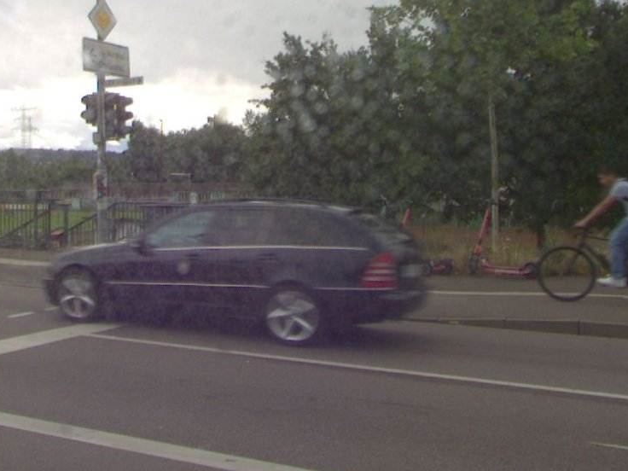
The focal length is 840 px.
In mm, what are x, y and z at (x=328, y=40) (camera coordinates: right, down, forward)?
(682, -9995, 45101)

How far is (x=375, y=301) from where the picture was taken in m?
8.29

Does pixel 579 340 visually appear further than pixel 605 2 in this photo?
No

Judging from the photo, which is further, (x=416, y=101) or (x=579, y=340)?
(x=416, y=101)

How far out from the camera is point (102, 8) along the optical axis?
610 inches

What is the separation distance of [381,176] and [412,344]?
3221 centimetres

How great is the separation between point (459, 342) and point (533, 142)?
3200cm

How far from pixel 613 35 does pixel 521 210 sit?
12.6 metres

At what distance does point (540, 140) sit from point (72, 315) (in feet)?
112

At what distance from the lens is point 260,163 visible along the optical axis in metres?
47.6

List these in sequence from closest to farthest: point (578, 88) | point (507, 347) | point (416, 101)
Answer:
point (507, 347) < point (578, 88) < point (416, 101)

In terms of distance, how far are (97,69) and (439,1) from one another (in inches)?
267

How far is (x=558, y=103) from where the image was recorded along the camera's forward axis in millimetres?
37165

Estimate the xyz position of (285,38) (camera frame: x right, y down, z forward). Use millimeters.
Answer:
(-1488, -9457, 41947)

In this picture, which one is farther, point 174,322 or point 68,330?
point 174,322

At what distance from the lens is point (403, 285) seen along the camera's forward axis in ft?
27.0

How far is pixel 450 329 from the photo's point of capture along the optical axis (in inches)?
397

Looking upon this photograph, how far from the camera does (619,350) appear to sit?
30.3 ft

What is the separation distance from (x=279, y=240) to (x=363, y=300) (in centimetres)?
109

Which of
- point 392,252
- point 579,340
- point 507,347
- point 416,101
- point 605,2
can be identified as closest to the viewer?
point 392,252

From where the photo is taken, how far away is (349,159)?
4191 centimetres

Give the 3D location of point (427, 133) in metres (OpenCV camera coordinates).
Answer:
(5.19, -4.70, 41.34)

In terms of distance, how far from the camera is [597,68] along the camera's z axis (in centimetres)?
3737
